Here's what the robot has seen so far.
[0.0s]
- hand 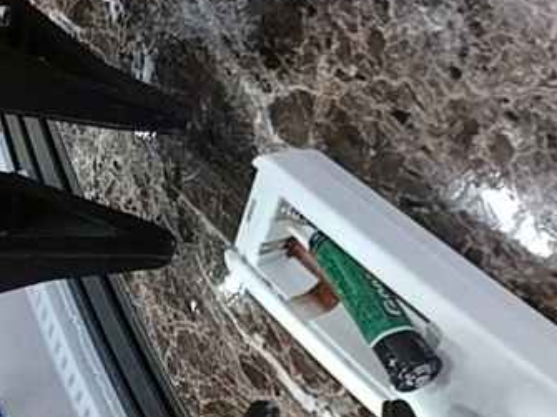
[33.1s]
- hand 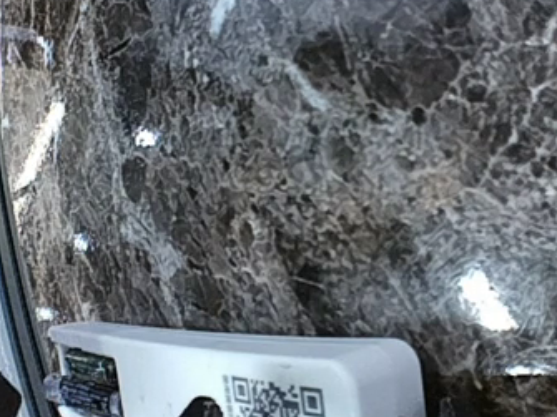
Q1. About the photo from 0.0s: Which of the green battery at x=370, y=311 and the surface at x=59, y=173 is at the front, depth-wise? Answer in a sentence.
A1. Of the green battery at x=370, y=311 and the surface at x=59, y=173, nearest the camera position is the green battery at x=370, y=311.

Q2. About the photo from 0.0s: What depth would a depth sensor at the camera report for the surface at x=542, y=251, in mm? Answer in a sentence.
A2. The distance between the lens and the surface at x=542, y=251 is 106 mm.

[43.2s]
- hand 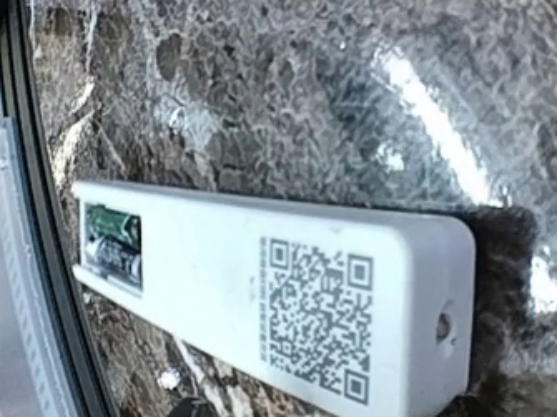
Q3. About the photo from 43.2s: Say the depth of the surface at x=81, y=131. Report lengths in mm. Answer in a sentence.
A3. Along the camera's viewing axis, the surface at x=81, y=131 is 244 mm out.

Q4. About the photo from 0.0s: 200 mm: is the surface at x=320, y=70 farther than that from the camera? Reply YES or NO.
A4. NO

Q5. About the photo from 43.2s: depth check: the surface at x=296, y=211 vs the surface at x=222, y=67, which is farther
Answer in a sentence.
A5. Of the surface at x=296, y=211 and the surface at x=222, y=67, the more remote from the camera is the surface at x=222, y=67.

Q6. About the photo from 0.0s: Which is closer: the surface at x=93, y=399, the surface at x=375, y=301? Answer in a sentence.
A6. Of the surface at x=93, y=399 and the surface at x=375, y=301, the lower depth value goes to the surface at x=375, y=301.

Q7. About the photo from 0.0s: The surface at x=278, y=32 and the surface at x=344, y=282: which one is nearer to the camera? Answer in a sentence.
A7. For the surface at x=278, y=32 versus the surface at x=344, y=282, closer to the camera is the surface at x=344, y=282.

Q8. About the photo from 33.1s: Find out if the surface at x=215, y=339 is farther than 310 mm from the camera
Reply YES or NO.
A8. NO

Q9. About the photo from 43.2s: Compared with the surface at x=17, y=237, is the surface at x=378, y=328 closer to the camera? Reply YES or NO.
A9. YES

